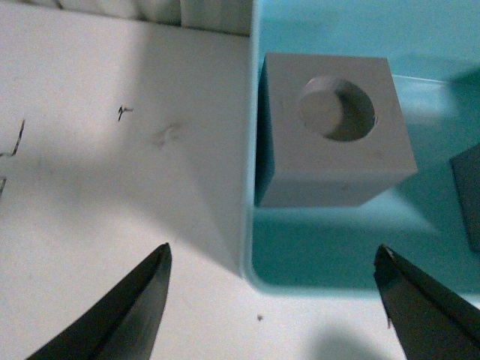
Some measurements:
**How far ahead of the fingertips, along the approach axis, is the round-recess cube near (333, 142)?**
9.9 centimeters

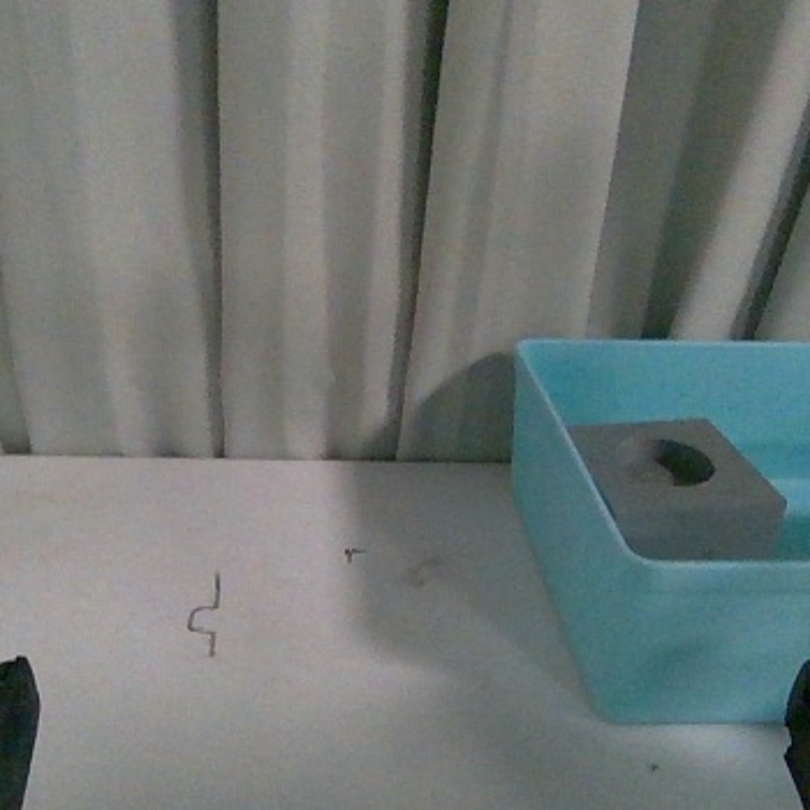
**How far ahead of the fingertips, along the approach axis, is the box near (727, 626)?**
23.8 centimeters

